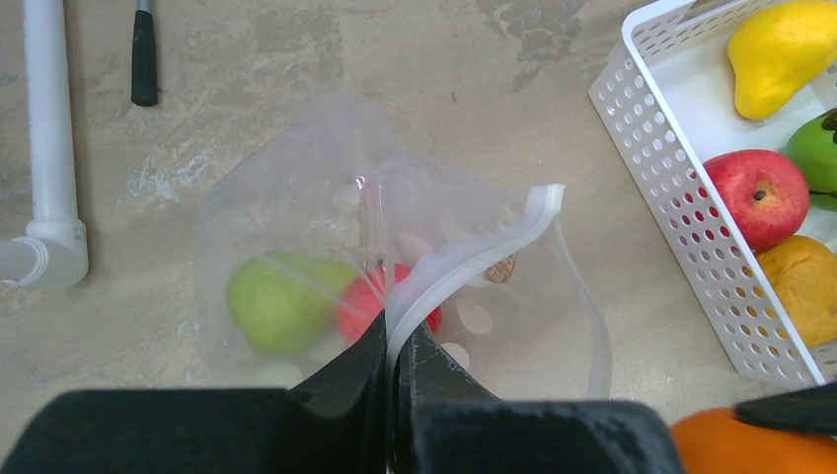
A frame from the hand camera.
Prompt: On the horizontal interval spanning the centers of the green pear seen at [286, 286] and the red apple seen at [757, 178], which end, right or left, is the red apple seen at [757, 178] at?
Response: right

Prompt: In a NumPy image array indexed as img[row, col] with row 0 at the top, is the row index of the green pear seen at [286, 286] smaller than that of the red apple seen at [757, 178]?
Response: no

Prompt: If the red apple seen at [757, 178] must end up exactly halfway across the photo, which way does it travel, right or left?
Response: left

Prompt: Panning which way, left or right, would bring the green pear seen at [286, 286] through the centre of the view before it exits?
Response: left

